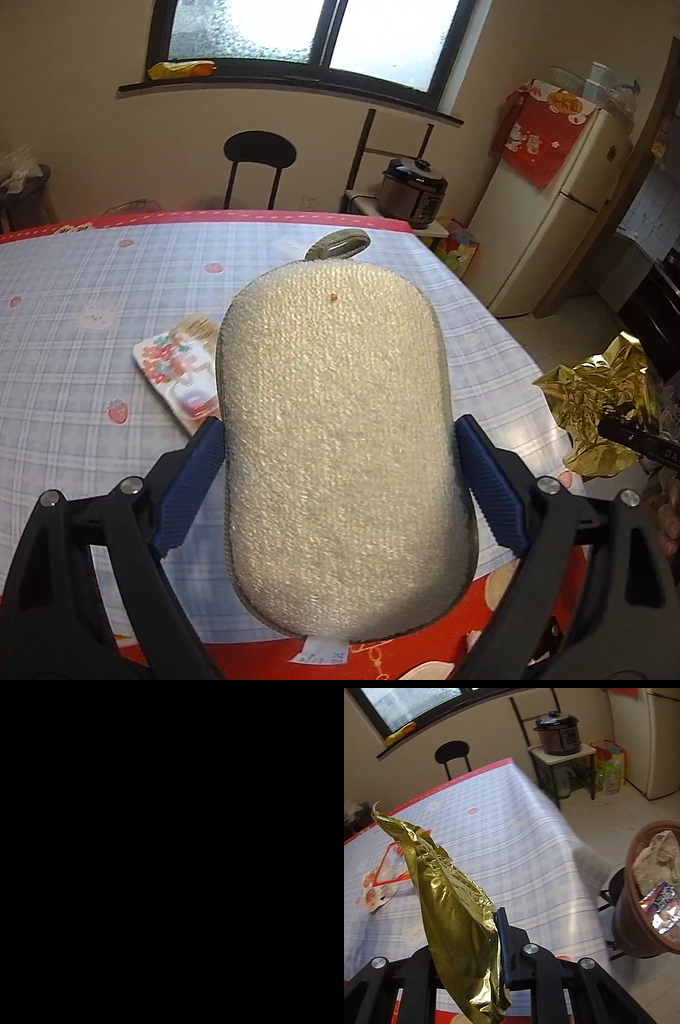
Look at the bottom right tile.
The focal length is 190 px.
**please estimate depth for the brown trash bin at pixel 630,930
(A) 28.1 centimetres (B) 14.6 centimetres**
(A)

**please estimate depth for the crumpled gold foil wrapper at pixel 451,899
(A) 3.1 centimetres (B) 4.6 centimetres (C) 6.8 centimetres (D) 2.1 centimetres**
(C)

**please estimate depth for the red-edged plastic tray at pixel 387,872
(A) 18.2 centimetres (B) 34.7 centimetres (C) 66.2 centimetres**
(B)

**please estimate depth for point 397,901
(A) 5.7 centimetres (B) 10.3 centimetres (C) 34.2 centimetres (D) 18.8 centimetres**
(C)

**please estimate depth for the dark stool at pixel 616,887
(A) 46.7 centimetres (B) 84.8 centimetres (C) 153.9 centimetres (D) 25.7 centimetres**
(A)

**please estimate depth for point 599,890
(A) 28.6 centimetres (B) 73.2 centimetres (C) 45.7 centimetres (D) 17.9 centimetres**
(A)

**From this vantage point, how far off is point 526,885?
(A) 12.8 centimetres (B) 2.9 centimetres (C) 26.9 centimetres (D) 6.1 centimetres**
(C)

